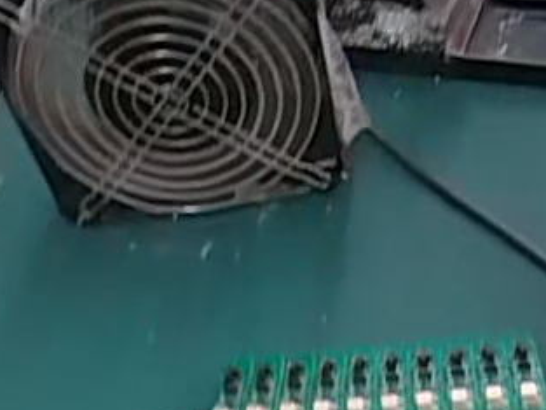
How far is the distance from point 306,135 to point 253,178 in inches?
1.43

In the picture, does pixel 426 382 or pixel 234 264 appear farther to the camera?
pixel 234 264

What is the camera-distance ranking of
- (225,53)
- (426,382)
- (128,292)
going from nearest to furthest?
(426,382), (225,53), (128,292)

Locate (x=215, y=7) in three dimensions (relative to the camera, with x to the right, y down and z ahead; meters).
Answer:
(-0.024, -0.084, 0.437)

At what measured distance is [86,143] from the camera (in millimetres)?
491

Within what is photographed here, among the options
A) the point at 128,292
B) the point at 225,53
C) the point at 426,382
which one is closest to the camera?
the point at 426,382

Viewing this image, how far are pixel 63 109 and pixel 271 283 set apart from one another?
0.422 ft

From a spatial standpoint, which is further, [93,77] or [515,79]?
[515,79]

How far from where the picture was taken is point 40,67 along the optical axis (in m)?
0.46

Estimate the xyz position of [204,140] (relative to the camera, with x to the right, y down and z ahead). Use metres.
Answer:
(-0.032, -0.031, 0.486)

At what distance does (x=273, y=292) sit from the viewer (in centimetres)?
48.9

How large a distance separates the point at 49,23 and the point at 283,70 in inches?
4.11

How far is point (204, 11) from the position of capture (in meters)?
0.44

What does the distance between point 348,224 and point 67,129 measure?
0.473 feet

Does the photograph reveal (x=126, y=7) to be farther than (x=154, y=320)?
No

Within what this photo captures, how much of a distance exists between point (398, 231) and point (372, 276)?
0.03 metres

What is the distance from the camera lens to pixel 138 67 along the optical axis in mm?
458

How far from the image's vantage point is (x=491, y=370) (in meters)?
0.40

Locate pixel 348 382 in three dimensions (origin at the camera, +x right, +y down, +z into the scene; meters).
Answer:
(0.032, 0.076, 0.410)

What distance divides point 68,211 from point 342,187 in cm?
14.4

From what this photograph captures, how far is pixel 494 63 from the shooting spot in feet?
1.79

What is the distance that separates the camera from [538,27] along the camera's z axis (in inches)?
22.72

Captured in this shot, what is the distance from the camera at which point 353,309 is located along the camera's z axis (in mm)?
479
